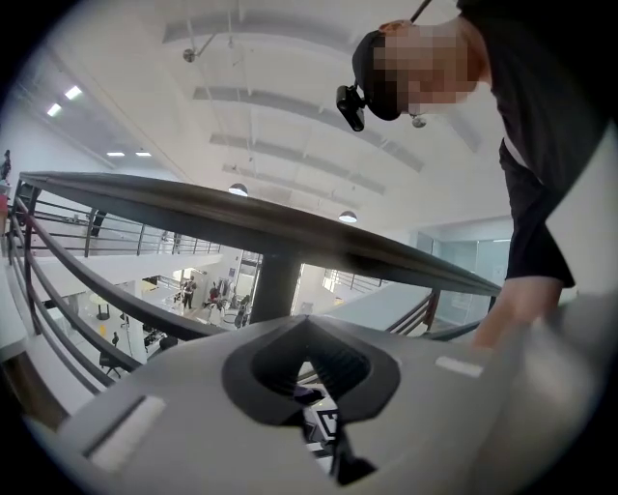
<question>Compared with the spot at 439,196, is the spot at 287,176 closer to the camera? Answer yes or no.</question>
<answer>No</answer>
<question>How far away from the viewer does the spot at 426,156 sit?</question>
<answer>2.4 meters</answer>
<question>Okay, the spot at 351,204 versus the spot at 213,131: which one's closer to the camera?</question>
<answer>The spot at 213,131</answer>
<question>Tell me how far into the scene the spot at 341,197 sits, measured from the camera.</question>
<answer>5.2 meters</answer>
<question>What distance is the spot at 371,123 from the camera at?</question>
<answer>2.2 meters</answer>
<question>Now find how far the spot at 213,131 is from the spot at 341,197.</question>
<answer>4.6 meters</answer>
